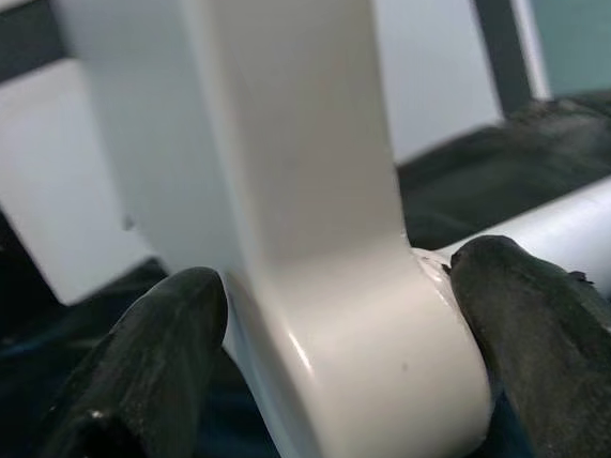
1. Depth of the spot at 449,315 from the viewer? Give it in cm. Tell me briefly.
8.9 cm or so.
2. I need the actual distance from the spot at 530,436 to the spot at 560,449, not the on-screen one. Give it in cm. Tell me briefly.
Around 0.7 cm.
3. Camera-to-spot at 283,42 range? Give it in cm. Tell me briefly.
About 7.7 cm.
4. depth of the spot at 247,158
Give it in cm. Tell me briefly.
Around 7.9 cm.
